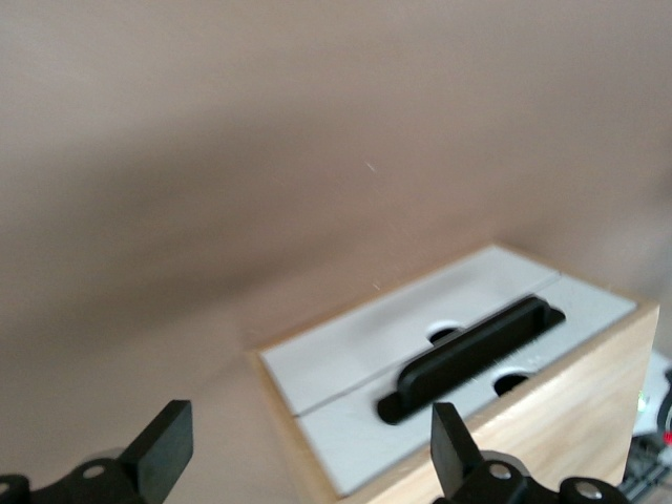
Which is at less depth: the point at x=524, y=161 or the panel at x=357, y=357?
Answer: Comparing the point at x=524, y=161 with the panel at x=357, y=357, the nearer to the camera is the panel at x=357, y=357.
Which is at less depth: the point at x=351, y=350 or the point at x=103, y=249?
Answer: Comparing the point at x=351, y=350 with the point at x=103, y=249, the nearer to the camera is the point at x=103, y=249.
Which is at less depth: the point at x=338, y=30 or the point at x=541, y=281?
Answer: Comparing the point at x=338, y=30 with the point at x=541, y=281, the nearer to the camera is the point at x=338, y=30.
Which is at less depth: the point at x=171, y=347 or the point at x=46, y=138?
Answer: Comparing the point at x=171, y=347 with the point at x=46, y=138, the nearer to the camera is the point at x=46, y=138.
